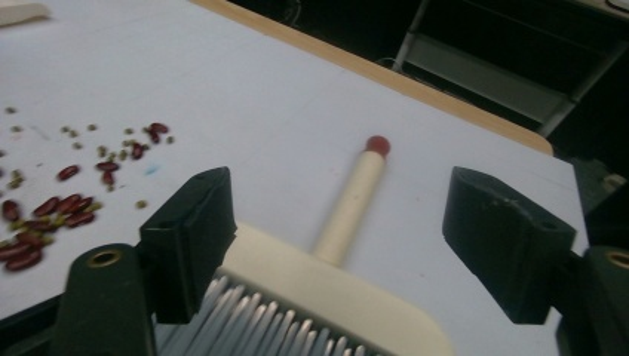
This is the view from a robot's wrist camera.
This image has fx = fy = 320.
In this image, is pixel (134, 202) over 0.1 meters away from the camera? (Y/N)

Y.

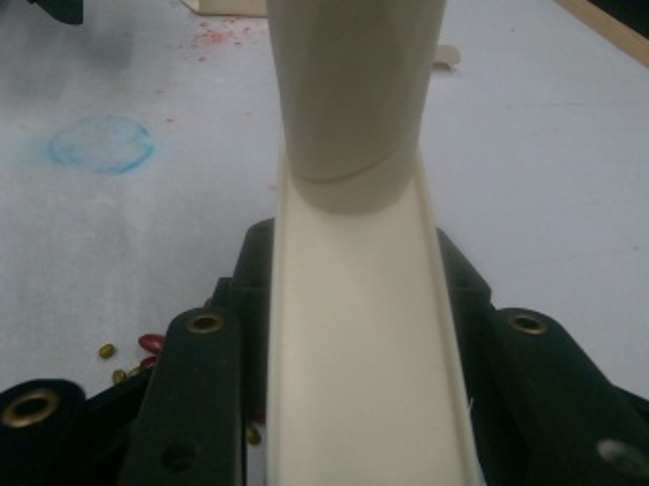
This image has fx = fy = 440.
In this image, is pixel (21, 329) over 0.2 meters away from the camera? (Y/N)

N.

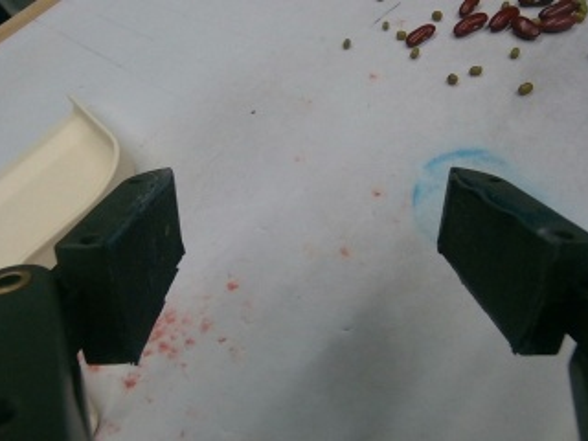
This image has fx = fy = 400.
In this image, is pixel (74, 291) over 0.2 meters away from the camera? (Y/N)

N.

